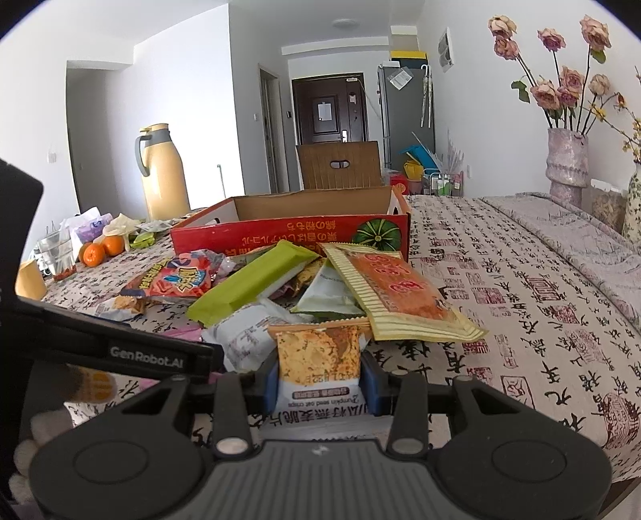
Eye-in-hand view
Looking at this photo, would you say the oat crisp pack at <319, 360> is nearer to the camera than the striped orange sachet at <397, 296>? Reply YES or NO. YES
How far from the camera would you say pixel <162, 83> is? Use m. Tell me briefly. The estimated depth of pixel <162, 83> from the camera is 2.318 m.
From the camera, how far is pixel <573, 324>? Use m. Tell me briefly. From the lens, pixel <573, 324> is about 0.214 m away.
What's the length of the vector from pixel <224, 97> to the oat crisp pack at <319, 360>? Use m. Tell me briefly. The estimated distance from the oat crisp pack at <319, 360> to pixel <224, 97> is 3.123 m.
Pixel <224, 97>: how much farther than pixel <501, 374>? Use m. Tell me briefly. The depth of pixel <224, 97> exceeds that of pixel <501, 374> by 2.203 m.
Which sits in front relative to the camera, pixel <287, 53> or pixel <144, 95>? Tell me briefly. Of the two, pixel <287, 53> and pixel <144, 95>, the one nearest the camera is pixel <144, 95>.
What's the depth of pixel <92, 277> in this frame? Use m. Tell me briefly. Measured from the camera, pixel <92, 277> is 0.450 m away.
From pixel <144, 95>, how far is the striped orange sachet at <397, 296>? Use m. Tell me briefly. The estimated distance from the striped orange sachet at <397, 296> to pixel <144, 95> is 3.733 m.
